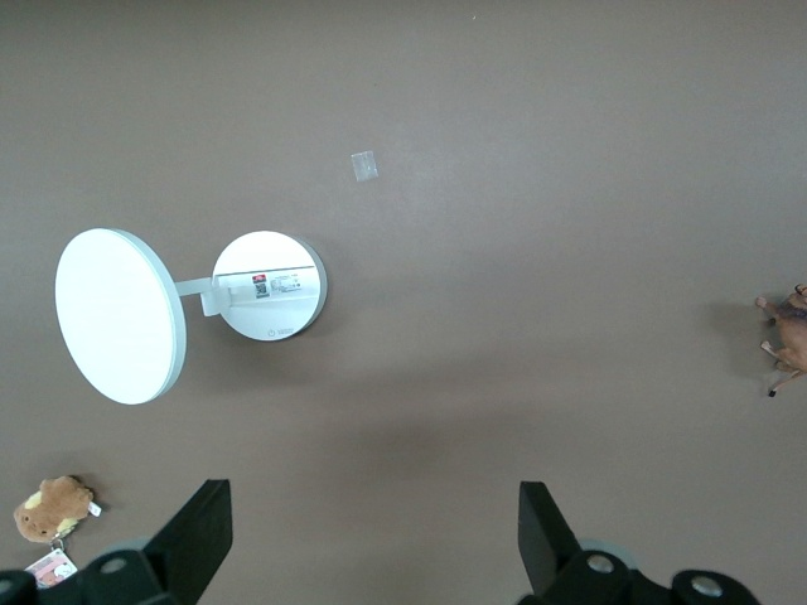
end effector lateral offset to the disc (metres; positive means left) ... 0.14
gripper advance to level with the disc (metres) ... 0.37
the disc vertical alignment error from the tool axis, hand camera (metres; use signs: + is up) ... 0.05
